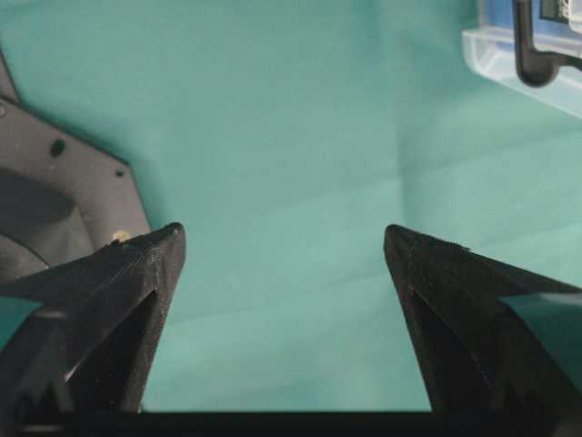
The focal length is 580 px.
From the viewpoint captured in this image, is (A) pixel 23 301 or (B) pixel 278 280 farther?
(B) pixel 278 280

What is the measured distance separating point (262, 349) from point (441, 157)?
20.6 centimetres

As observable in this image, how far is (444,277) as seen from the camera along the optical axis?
0.118 metres

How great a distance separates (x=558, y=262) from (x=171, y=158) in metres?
0.326

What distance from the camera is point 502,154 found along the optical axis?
431 mm

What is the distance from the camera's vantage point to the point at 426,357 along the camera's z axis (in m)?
0.133

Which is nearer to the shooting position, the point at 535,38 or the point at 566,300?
the point at 566,300

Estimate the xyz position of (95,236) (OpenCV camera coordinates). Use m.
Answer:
(-0.128, 0.015, 0.396)

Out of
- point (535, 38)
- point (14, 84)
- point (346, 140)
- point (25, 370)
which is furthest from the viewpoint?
point (346, 140)

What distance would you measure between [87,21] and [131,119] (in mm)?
65

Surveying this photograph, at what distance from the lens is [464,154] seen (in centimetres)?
42.6

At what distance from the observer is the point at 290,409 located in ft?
1.639

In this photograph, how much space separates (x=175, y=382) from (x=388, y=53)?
0.992 feet

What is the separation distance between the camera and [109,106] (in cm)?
37.2

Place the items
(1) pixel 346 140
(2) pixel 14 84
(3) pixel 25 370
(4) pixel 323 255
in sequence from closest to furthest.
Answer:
(3) pixel 25 370 < (2) pixel 14 84 < (1) pixel 346 140 < (4) pixel 323 255

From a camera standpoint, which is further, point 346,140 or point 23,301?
point 346,140

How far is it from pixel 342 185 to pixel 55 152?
19.6cm

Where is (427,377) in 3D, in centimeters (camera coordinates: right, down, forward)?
(3.4, 3.8, 13.3)

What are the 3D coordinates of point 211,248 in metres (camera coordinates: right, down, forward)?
(-0.051, 0.025, 0.425)

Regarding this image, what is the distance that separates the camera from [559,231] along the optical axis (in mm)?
467

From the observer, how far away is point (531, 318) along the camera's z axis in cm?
9.3

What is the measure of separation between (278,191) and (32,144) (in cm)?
16.5

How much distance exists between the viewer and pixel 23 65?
1.161 feet
